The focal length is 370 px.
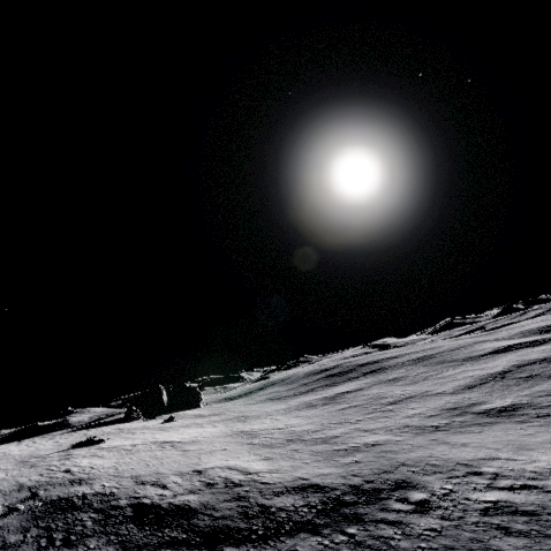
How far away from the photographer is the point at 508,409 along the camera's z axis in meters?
29.6

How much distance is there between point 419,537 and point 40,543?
20668mm

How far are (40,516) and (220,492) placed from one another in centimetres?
1145

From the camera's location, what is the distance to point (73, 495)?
27.0m

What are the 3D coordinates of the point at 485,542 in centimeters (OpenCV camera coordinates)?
(824, 1052, 1379)

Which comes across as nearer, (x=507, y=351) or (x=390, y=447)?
(x=390, y=447)

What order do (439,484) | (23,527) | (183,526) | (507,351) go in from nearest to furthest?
(439,484) → (183,526) → (23,527) → (507,351)

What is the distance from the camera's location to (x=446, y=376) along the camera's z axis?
2087 inches

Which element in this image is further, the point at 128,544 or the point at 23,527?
the point at 23,527

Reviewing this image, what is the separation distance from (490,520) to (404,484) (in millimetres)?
6010

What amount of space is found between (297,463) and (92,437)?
40616 mm

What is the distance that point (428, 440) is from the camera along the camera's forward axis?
26.8 metres

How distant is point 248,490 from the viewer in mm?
24758

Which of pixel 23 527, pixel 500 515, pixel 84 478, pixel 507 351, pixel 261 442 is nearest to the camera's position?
pixel 500 515

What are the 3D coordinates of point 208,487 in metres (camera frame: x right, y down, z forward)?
(-4.76, 15.38, 26.37)

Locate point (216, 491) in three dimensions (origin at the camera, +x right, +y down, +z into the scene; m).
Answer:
(-4.03, 15.13, 25.37)

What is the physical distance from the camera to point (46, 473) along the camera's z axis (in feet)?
105

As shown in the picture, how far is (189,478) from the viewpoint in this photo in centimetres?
2844

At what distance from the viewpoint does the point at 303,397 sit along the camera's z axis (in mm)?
77206

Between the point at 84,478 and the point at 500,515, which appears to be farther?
the point at 84,478

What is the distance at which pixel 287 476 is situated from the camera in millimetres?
26106

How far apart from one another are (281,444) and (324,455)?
23.9 ft

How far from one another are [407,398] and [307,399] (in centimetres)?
3037
